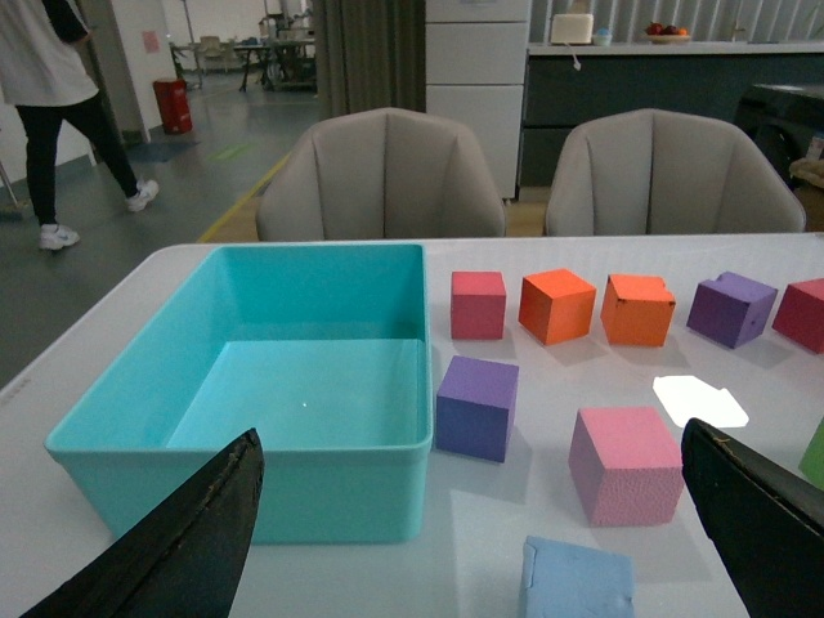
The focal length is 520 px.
Is it a move to the right to line the TCP up with the turquoise bin seen at (x=336, y=495)? Answer yes or no. no
Up-down offset from the TCP line to the turquoise bin seen at (x=336, y=495), per the wrist camera? down: 19.1 centimeters
remaining gripper advance to the turquoise bin seen at (x=336, y=495)? ~14.7 centimeters
